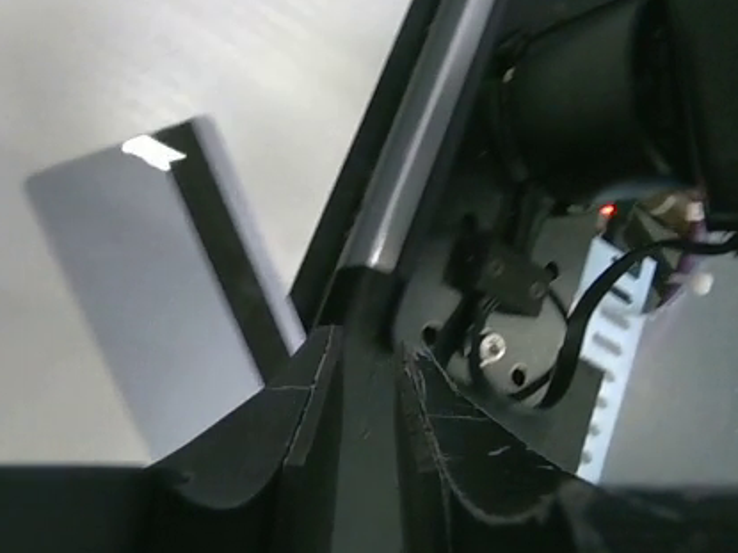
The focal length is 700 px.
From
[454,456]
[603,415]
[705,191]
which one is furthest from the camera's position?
[603,415]

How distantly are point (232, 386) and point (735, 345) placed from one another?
0.799 feet

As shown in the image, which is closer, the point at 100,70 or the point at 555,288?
the point at 100,70

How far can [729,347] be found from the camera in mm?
321

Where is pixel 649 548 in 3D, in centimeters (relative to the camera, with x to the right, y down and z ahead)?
(1.3, 1.2, 3.2)

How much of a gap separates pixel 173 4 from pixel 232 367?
10.3 centimetres

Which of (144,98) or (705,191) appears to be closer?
(705,191)

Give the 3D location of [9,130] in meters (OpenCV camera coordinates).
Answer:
(-0.089, -0.036, 0.169)

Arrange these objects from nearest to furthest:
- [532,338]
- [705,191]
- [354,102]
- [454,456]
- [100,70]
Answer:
[454,456], [705,191], [100,70], [354,102], [532,338]

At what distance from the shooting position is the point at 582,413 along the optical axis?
0.865ft

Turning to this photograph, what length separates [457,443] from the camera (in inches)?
3.45

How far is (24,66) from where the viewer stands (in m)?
0.170

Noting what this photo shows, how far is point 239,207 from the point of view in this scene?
20.0 centimetres

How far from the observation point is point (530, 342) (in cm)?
24.2

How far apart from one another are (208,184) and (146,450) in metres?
0.075

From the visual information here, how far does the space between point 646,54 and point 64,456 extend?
0.186 meters

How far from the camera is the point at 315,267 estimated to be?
0.217m

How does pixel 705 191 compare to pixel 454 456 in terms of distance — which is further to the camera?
pixel 705 191

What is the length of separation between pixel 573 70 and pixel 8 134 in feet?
0.513

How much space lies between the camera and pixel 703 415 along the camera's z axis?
1.021 ft

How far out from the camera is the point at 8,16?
0.168 meters

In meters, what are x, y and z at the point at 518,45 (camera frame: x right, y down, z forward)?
(0.050, -0.078, 0.233)
